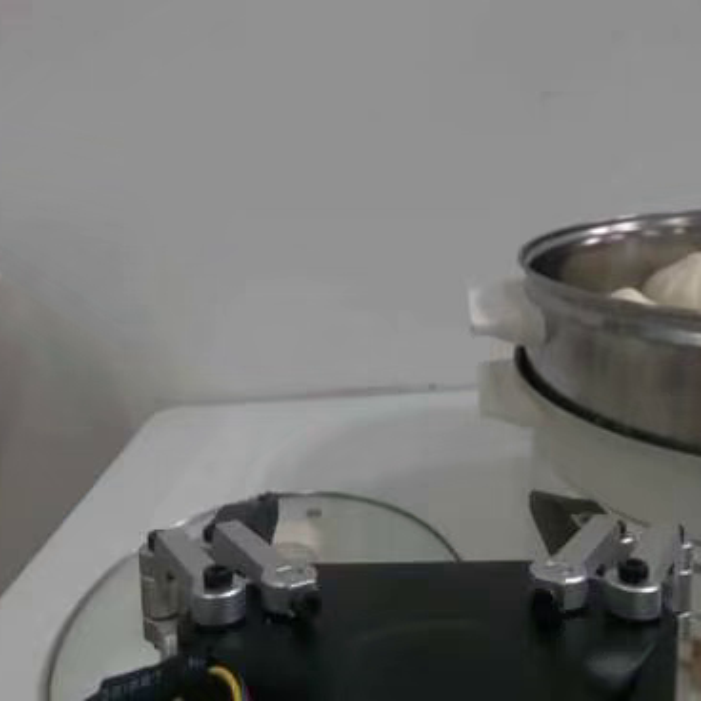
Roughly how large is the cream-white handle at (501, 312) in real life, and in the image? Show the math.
Actual span ≈ 4.4 cm
Opposite edges: (469, 312), (540, 312)
Span in the image = 540 − 469 = 71 px
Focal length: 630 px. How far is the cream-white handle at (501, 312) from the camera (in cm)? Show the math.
Depth = focal length × actual span / span in the image = 630 × 4.4 / 71 = 39.0 cm
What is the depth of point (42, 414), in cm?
81.5
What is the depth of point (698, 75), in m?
0.631
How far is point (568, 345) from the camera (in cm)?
35.9
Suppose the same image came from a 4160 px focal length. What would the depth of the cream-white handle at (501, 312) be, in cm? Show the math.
Depth = focal length × actual span / span in the image = 4160 × 4.4 / 71 = 257.8 cm
